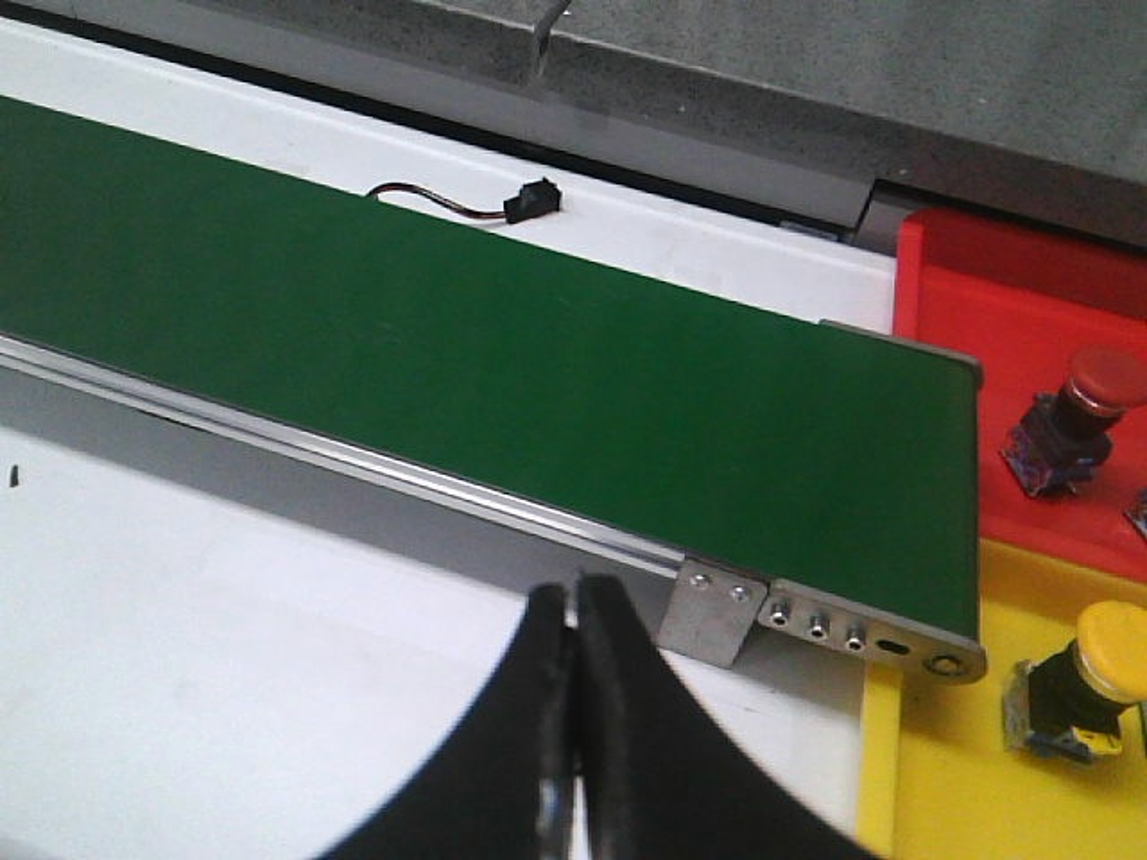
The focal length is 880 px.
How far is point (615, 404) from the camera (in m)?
0.381
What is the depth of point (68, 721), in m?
0.340
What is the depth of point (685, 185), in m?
0.606
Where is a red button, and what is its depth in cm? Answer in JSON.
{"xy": [1108, 375], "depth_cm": 40.9}
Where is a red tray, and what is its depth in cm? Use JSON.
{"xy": [1013, 296], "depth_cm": 56.4}
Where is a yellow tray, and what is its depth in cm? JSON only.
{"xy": [945, 792], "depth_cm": 35.3}
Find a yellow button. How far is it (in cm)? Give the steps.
Position in the image: (1113, 626)
Edge pixels: (1112, 601), (1112, 697)
Span in the image = 697 − 601 = 96 px
Physical span ≈ 3.5 cm
Depth = focal length × physical span / span in the image = 880 × 3.5 / 96 = 32.1 cm
